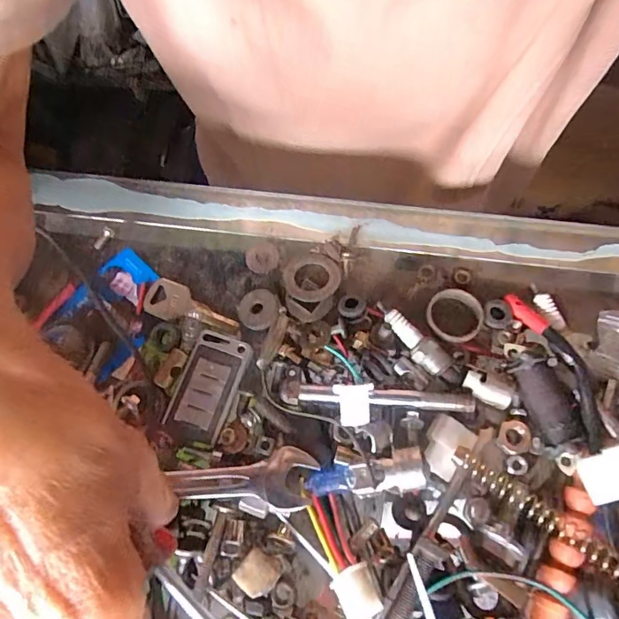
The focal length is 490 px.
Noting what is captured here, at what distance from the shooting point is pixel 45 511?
0.135m

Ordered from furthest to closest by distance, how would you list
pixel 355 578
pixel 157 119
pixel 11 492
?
pixel 157 119
pixel 355 578
pixel 11 492

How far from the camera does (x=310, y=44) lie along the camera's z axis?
0.268m

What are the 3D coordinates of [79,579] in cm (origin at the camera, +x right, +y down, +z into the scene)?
(-6.4, 7.5, 13.6)

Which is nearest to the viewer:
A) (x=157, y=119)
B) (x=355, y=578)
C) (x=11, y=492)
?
(x=11, y=492)

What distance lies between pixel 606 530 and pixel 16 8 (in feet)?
1.184

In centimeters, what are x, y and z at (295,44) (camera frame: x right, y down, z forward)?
(-0.7, -14.4, 26.7)

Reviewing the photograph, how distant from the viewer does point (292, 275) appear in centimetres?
29.0

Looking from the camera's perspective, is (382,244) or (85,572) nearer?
(85,572)

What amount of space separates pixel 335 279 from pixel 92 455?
6.75 inches

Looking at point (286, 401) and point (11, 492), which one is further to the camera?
point (286, 401)

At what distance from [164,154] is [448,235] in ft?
3.190

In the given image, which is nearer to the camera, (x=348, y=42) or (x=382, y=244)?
(x=348, y=42)

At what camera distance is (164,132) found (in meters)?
1.111

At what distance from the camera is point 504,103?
0.269 metres

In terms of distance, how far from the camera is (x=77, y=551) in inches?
5.39

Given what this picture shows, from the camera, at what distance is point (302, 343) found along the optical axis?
27.7cm

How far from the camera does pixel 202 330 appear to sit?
0.276 meters

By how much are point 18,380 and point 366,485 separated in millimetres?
163

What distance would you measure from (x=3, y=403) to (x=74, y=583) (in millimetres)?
53

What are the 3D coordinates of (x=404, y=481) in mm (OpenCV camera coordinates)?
(44, 80, 231)

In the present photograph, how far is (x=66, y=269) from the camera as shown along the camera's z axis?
29.5 centimetres

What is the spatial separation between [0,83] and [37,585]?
9.44 inches
